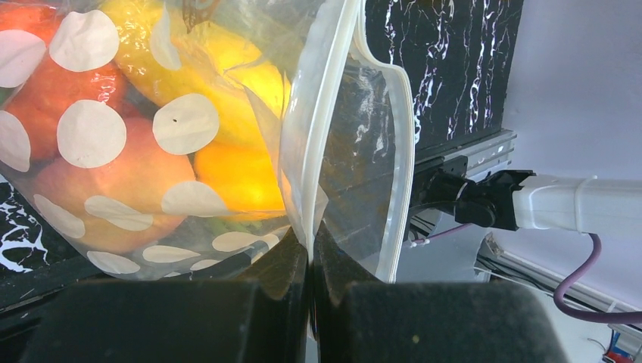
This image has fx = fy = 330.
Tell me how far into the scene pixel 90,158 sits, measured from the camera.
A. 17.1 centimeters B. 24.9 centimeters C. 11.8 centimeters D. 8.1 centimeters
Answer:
A. 17.1 centimeters
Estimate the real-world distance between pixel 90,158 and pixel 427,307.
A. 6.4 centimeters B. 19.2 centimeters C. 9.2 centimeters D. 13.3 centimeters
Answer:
B. 19.2 centimeters
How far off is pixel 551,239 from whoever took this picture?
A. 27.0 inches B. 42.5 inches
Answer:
A. 27.0 inches
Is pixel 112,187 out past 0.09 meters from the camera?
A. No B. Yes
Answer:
B. Yes
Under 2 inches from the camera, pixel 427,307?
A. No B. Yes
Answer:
B. Yes
